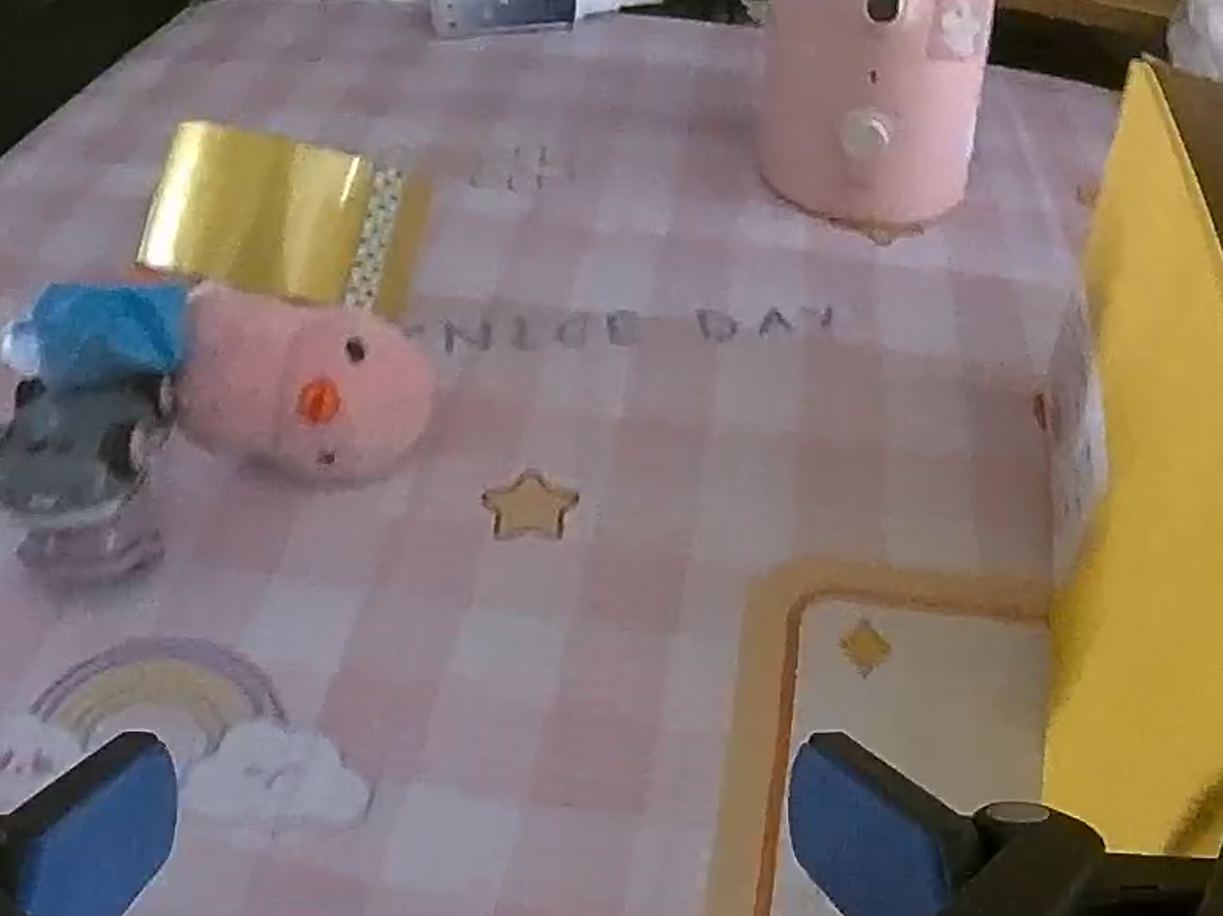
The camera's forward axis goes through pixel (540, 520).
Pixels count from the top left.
Q1. quick one: x, y, z of the pink plush chick from the camera in cm? axes x right, y down, z forward.
A1. (-4.5, -2.1, 30.3)

Q2. With axes x right, y down, z forward, give the vector in cm that goes from the camera to the blue packet.
A2. (-9.6, -3.7, 29.0)

Q3. Write the position of the small grey toy car relative to the camera as x, y, z, in cm, using the axes x right, y down, z forward.
A3. (-9.9, -0.2, 27.5)

